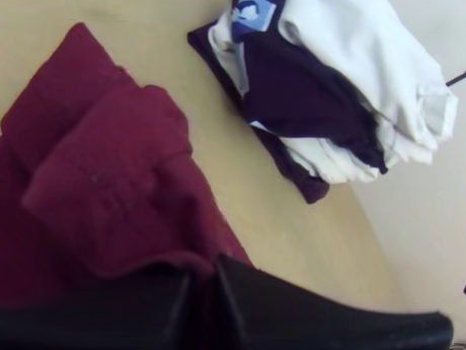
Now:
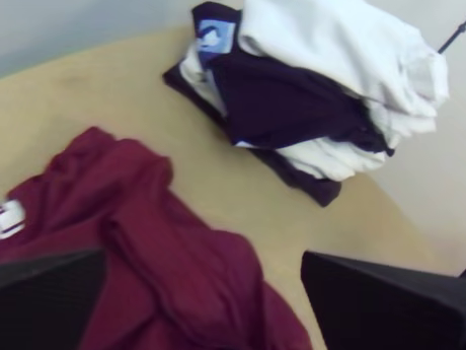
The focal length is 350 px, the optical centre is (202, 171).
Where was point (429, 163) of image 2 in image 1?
[398, 189]
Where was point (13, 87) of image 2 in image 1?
[40, 5]
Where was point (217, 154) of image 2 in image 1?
[224, 126]
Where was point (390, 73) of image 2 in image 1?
[409, 99]
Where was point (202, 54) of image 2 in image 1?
[236, 25]
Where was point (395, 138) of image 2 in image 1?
[393, 159]
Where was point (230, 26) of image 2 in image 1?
[271, 7]
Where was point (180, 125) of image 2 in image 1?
[196, 88]
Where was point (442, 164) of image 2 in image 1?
[410, 194]
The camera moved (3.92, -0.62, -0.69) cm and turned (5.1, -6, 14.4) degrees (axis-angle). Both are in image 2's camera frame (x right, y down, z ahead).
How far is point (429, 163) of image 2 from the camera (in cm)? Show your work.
Same point in image 1: (398, 189)
Lens distortion: too large to triangulate
Depth ≈ 137.9 cm
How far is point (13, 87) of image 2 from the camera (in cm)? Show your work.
Same point in image 1: (40, 5)
Lens distortion: too large to triangulate
Depth ≈ 31.7 cm
